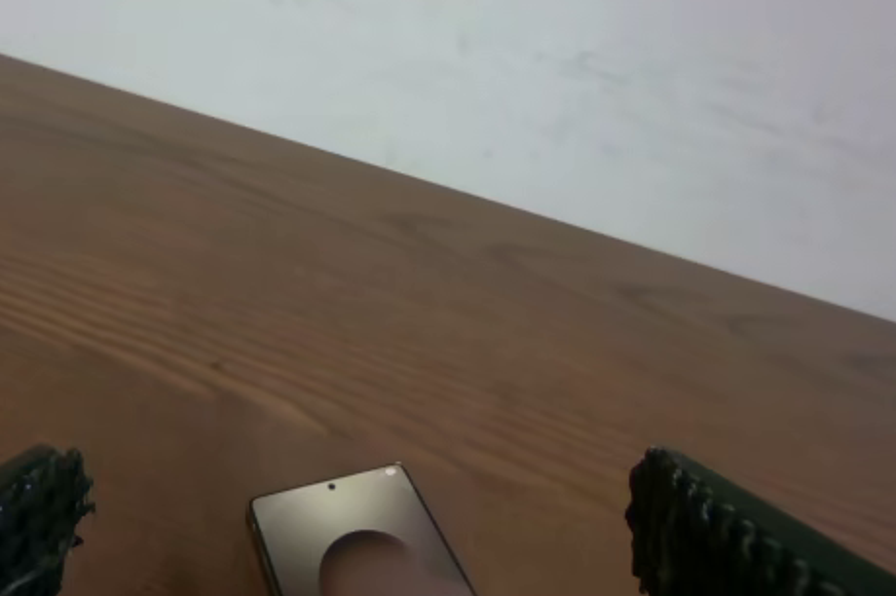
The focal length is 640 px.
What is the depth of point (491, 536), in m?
0.29
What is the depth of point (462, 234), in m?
0.54
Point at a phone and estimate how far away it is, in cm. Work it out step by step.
Location: (357, 554)
Edge pixels: (267, 577), (441, 535)
Apparent span = sqrt((441 - 267)^2 + (577 - 535)^2) = 179 px
Actual span ≈ 7.7 cm
Distance = focal length * actual span / apparent span = 640 * 7.7 / 179 = 27.5 cm
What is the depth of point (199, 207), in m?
0.48
